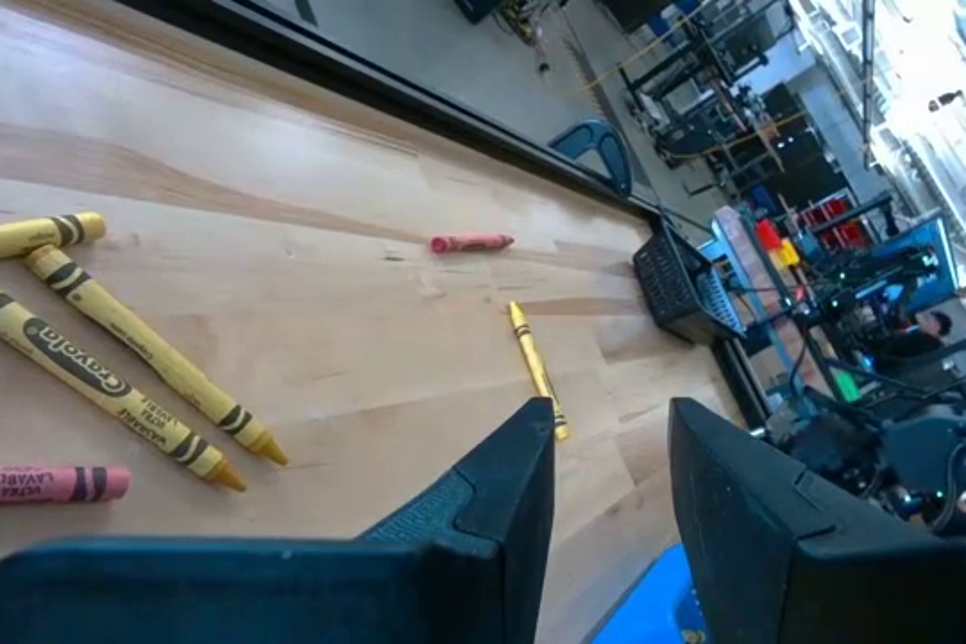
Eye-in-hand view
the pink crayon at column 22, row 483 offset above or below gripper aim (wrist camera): Down 2.6 cm
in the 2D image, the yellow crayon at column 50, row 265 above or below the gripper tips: Above
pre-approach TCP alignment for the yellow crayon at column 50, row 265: Left 15.8 cm, up 1.6 cm
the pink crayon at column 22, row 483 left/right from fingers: Left 14.0 cm
